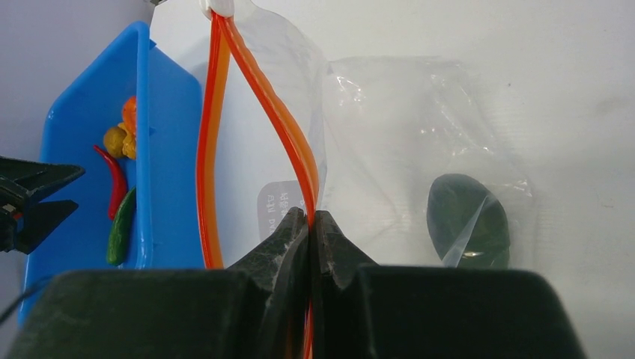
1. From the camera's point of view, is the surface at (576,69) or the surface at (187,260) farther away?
Farther: the surface at (187,260)
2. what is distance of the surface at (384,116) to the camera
It's 36 cm away.
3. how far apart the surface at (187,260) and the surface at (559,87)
Roughly 42 cm.
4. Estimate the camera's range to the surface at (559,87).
The surface at (559,87) sits about 27 cm away.
